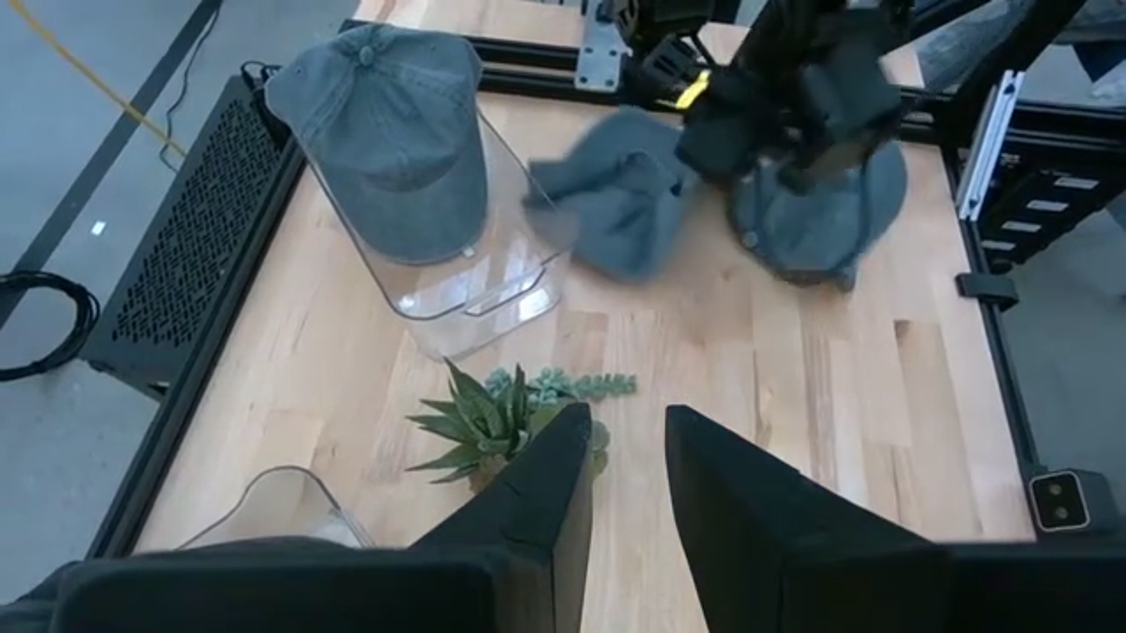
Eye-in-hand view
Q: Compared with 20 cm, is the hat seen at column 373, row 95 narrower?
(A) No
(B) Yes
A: B
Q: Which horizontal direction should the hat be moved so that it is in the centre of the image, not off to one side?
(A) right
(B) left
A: A
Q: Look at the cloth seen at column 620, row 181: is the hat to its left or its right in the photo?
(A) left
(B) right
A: A
